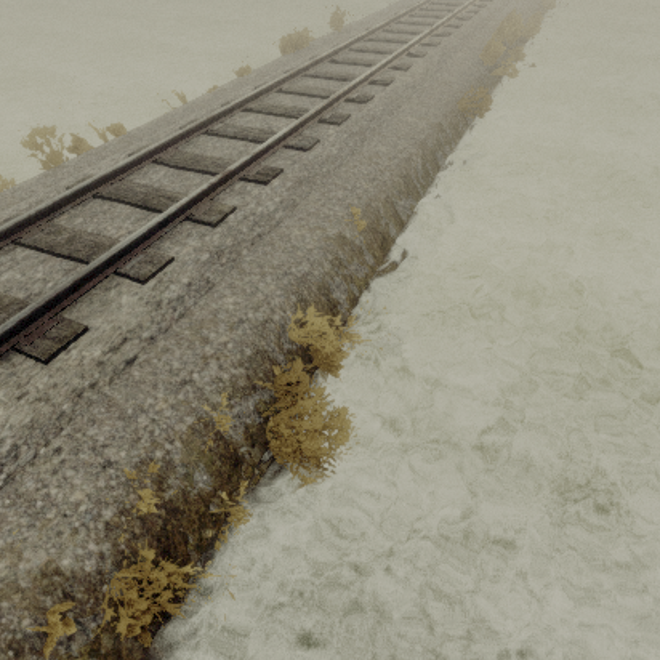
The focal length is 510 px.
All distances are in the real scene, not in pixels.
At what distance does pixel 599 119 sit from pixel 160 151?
11692 mm

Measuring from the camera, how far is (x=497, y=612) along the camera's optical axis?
4062 millimetres

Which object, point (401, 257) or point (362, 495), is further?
point (401, 257)

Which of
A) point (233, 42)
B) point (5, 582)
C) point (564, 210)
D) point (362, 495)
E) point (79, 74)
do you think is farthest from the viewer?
point (233, 42)

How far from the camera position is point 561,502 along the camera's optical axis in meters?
4.94

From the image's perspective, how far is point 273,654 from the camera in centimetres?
360

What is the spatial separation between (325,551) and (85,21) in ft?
93.2

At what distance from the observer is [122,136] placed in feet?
30.0

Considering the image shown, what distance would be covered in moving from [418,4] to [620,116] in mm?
8563

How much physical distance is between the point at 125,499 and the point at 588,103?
16.4 meters

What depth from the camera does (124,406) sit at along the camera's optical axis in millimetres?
4192

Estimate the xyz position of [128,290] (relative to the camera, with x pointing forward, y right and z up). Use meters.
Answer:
(5.22, -2.14, 0.41)

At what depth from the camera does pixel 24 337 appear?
14.6 feet

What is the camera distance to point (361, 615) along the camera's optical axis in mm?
3906

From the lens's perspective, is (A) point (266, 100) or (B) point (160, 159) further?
(A) point (266, 100)

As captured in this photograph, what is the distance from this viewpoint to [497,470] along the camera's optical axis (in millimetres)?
5169

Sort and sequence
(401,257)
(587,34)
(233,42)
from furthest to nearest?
(587,34)
(233,42)
(401,257)

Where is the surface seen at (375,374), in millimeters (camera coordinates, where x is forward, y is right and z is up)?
(6142, 502, -530)

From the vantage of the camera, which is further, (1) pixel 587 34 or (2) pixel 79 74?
(1) pixel 587 34

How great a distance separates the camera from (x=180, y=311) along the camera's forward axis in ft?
17.1

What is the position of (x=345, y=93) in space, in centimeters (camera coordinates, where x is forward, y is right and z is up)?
(1056, 24, 472)

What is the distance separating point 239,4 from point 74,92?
17.6m

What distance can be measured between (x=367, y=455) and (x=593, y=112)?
1348 cm
